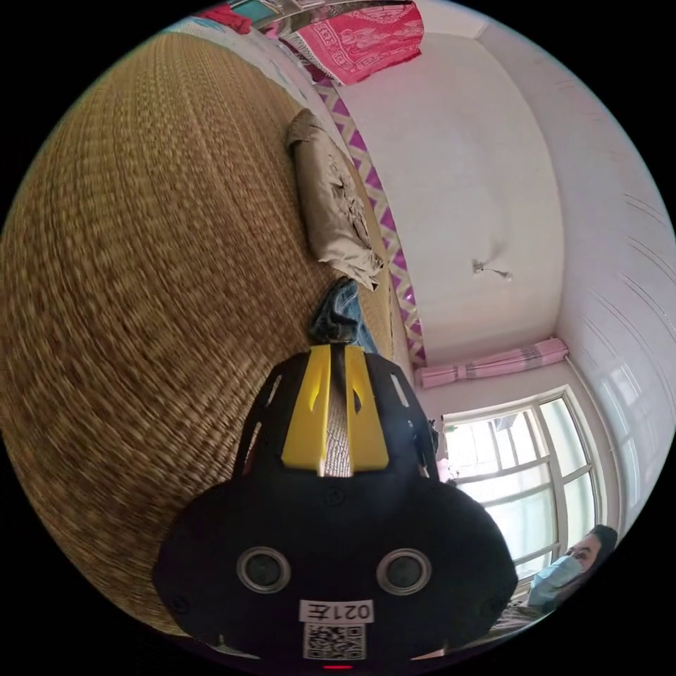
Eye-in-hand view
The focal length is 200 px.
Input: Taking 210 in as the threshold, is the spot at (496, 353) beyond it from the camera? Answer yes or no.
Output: no
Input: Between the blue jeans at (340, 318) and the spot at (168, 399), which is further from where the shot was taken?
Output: blue jeans at (340, 318)
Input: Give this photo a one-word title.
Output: Bedroom
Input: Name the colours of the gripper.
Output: Black and yellow
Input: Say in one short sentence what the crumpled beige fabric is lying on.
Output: The crumpled beige fabric is lying on a woven mat.
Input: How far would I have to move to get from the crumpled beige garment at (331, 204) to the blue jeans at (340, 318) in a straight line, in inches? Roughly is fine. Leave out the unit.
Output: 8
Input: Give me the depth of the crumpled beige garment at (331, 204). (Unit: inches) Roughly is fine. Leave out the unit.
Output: 11
